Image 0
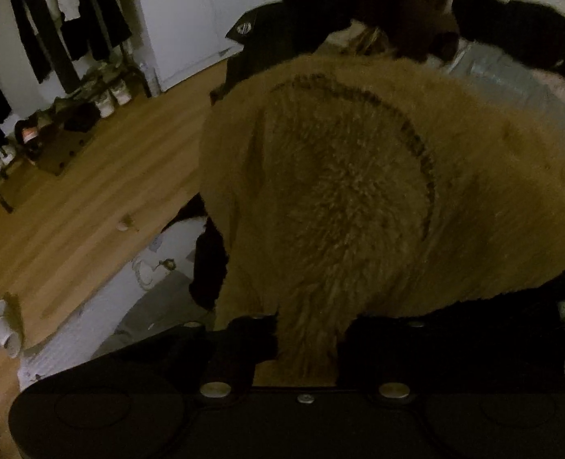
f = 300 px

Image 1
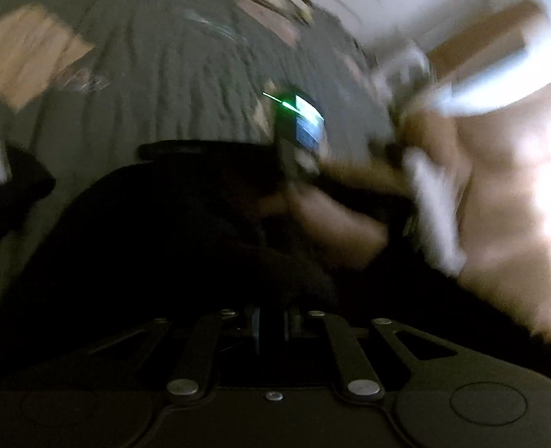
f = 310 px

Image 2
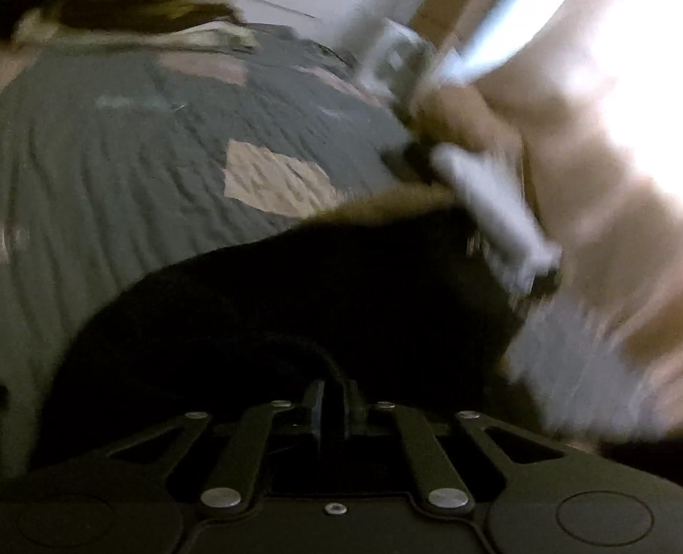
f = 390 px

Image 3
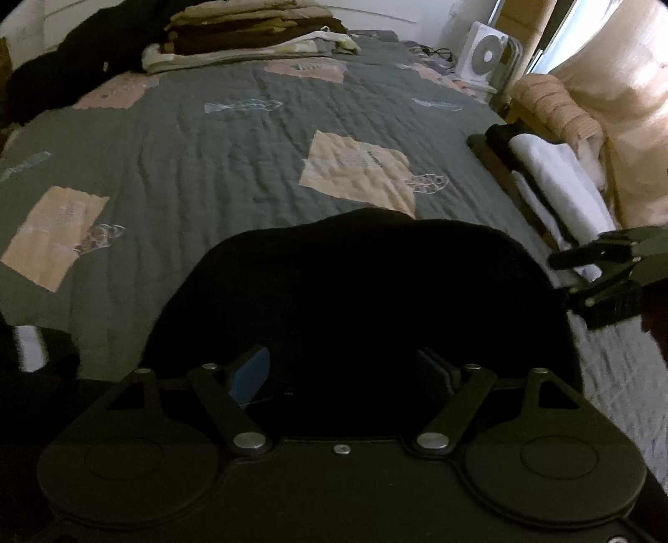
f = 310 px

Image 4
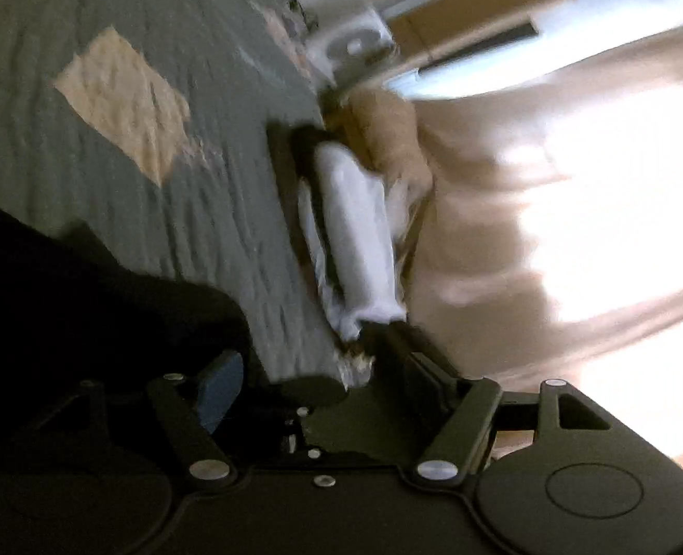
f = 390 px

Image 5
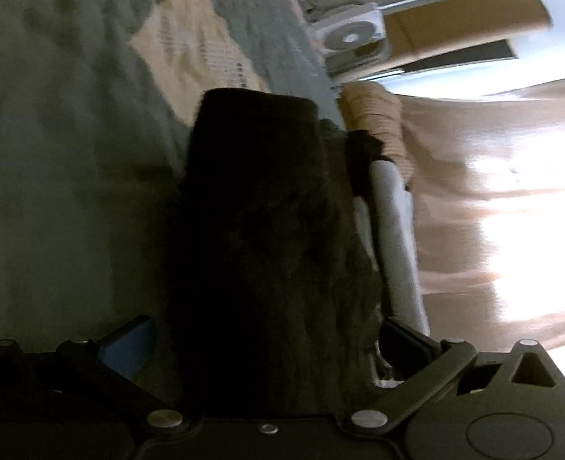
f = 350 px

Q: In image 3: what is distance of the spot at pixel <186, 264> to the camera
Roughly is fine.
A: 1 foot
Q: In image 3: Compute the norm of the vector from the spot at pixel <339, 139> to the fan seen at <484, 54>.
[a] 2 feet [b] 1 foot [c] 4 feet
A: c
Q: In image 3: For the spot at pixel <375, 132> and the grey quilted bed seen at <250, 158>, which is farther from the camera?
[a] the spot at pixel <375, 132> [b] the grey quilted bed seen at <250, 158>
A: a
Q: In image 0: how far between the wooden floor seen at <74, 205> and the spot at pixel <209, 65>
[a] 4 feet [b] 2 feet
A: a
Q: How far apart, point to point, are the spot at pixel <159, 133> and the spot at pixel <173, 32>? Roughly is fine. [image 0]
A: 2 feet
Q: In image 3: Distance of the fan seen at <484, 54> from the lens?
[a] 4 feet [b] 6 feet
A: a
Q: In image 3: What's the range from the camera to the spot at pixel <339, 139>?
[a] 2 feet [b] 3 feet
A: a
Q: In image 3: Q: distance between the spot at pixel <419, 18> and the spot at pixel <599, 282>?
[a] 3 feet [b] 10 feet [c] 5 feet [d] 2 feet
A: c
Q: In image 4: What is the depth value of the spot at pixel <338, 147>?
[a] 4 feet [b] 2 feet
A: b
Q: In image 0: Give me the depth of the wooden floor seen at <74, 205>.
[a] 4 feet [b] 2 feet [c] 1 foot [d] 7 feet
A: a
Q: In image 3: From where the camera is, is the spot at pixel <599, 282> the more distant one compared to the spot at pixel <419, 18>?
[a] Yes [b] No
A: b
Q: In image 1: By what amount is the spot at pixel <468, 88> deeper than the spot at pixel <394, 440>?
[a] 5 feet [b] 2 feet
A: a
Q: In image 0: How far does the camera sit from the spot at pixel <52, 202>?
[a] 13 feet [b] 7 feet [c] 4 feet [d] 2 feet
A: c
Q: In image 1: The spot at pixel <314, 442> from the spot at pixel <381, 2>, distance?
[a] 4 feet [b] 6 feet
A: b
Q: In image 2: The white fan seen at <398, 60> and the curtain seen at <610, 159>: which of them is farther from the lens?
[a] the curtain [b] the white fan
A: b
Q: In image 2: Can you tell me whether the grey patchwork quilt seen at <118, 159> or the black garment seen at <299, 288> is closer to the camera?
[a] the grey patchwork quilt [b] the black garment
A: b
